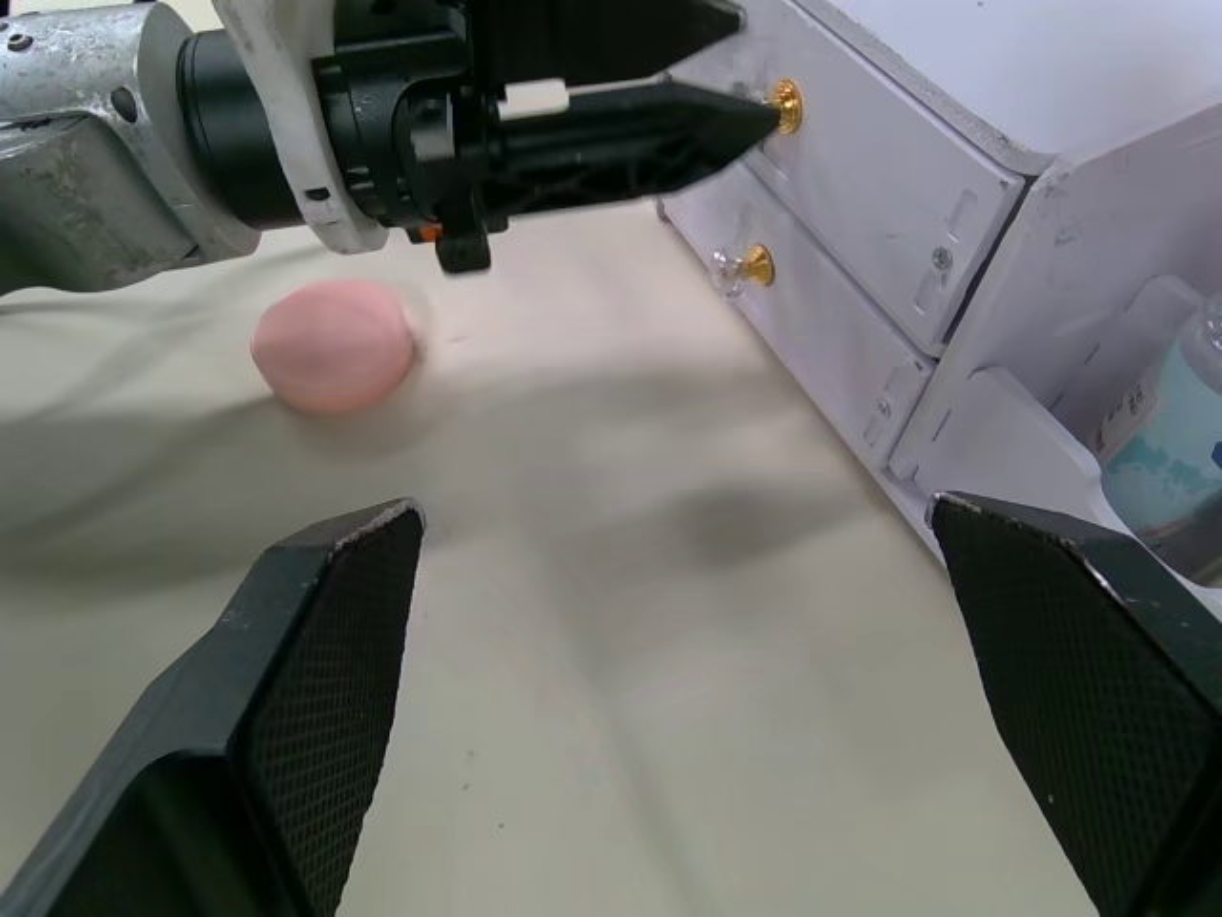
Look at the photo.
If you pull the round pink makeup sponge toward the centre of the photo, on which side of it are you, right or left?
Right
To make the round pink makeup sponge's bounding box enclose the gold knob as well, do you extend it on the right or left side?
Right
